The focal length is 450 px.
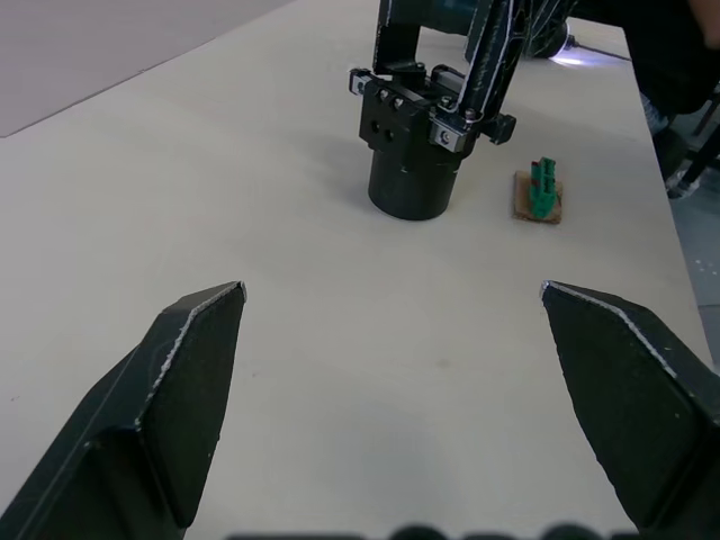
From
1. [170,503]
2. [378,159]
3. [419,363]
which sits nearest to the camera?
[170,503]

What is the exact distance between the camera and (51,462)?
2.13 inches

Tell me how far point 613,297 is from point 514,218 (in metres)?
0.186

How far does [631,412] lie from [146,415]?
73mm

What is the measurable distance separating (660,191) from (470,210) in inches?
5.60

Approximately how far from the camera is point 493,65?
181mm

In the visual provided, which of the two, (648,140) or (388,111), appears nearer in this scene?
(388,111)

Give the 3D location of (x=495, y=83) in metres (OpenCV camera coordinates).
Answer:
(0.057, -0.078, 0.185)

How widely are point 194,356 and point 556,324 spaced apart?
7.3 cm

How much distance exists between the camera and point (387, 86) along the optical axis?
21.4cm

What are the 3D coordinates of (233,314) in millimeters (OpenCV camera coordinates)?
(-27, 10, 93)

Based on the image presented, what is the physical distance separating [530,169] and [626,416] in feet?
0.841

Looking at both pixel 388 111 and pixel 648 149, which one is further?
pixel 648 149

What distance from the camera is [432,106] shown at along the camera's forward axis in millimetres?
203

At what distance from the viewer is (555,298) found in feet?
0.313

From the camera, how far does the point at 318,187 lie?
25.8 centimetres

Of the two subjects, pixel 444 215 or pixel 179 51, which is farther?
pixel 179 51

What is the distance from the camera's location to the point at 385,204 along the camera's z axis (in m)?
0.243

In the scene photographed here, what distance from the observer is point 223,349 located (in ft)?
0.285

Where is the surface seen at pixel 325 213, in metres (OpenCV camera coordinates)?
(-0.019, -0.030, 0.242)

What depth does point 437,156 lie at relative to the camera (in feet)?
0.711

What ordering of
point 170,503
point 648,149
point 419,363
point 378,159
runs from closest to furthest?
1. point 170,503
2. point 419,363
3. point 378,159
4. point 648,149

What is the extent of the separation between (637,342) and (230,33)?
0.459 meters
